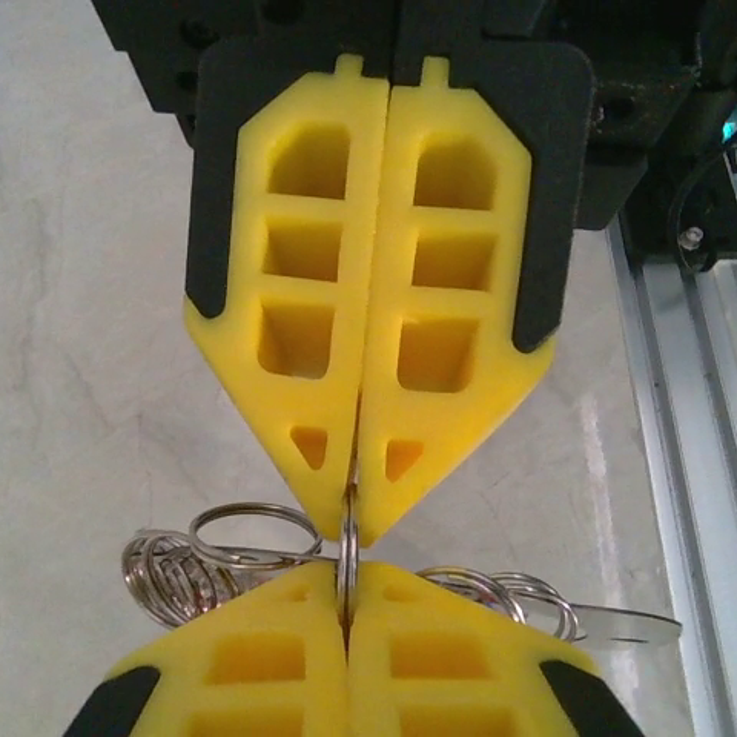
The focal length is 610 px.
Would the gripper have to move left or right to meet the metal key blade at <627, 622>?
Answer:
Right
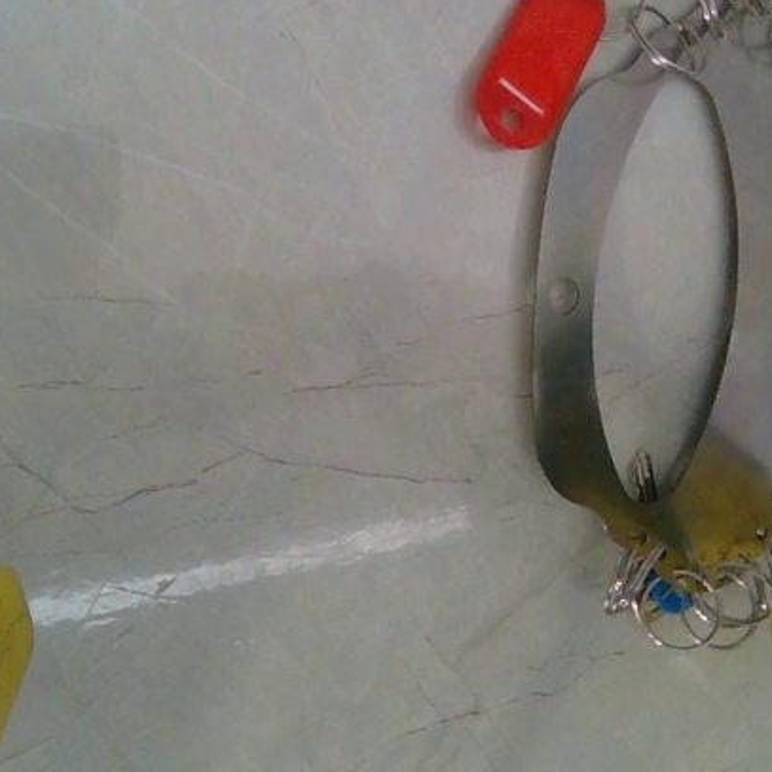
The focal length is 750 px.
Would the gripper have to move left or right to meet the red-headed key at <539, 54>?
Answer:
Right
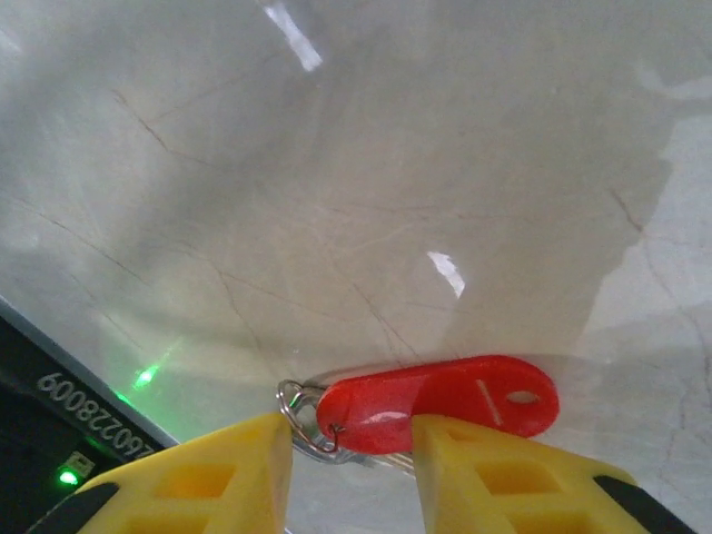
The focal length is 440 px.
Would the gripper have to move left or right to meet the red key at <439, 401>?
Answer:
Right
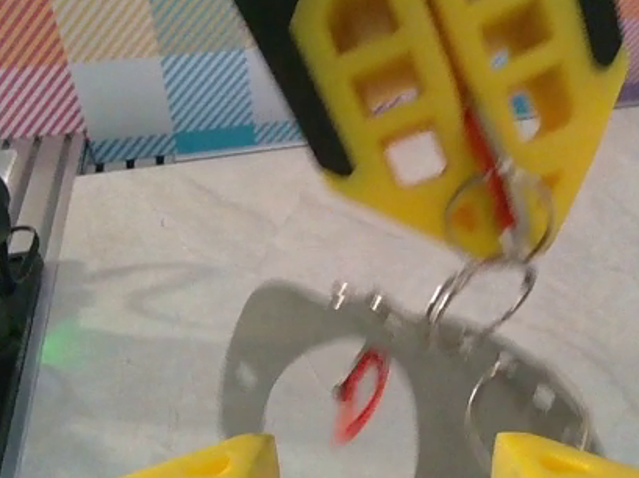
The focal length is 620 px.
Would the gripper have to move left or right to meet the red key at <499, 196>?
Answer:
Right
